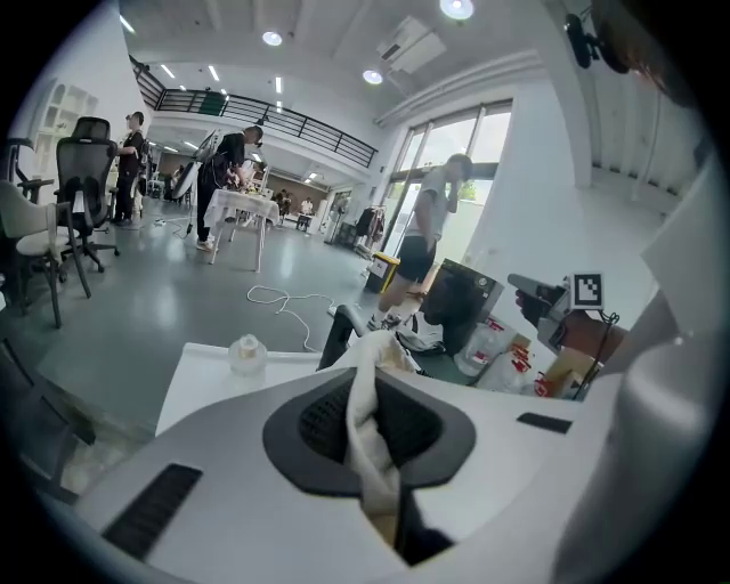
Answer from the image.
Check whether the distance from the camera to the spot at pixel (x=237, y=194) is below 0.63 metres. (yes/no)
no
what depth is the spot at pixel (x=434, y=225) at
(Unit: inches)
43.8 inches
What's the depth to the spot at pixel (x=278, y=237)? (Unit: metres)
3.436 metres
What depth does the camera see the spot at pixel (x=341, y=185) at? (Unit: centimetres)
624.8 centimetres
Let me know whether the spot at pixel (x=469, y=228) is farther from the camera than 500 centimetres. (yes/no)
no
